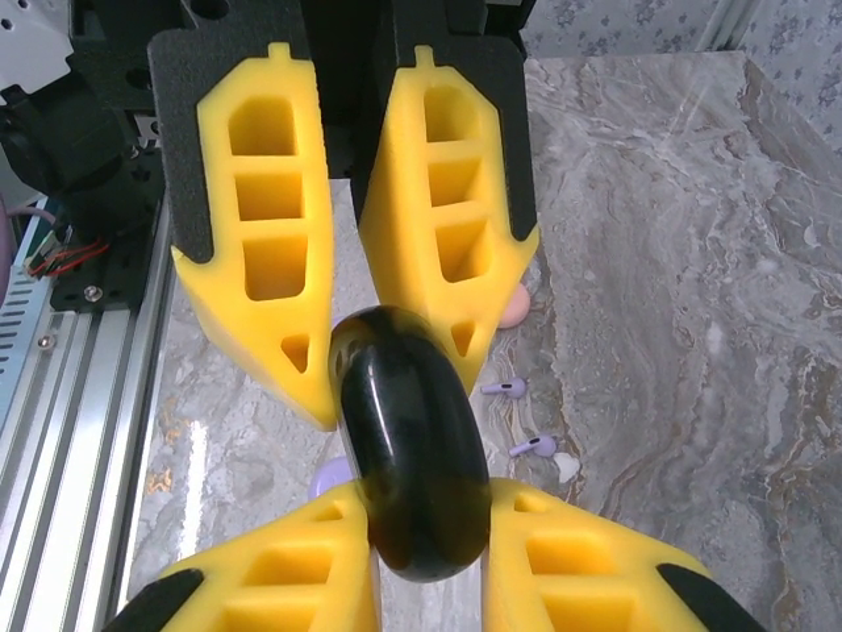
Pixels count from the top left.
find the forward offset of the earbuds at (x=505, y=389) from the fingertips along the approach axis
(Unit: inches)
10.0
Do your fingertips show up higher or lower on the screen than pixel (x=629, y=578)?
higher
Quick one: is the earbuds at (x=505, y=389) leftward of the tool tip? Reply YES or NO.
NO
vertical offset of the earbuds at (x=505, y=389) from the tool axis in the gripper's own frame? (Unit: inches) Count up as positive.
-5.5
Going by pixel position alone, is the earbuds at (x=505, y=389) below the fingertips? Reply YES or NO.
NO
